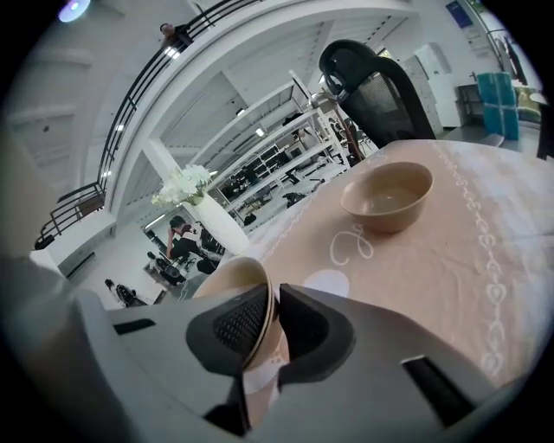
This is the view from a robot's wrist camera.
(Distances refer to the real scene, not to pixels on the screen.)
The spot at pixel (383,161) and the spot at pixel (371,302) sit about 0.33 meters from each other.
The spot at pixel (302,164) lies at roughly 2.25 meters from the camera.
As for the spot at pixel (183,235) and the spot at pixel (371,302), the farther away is the spot at pixel (183,235).
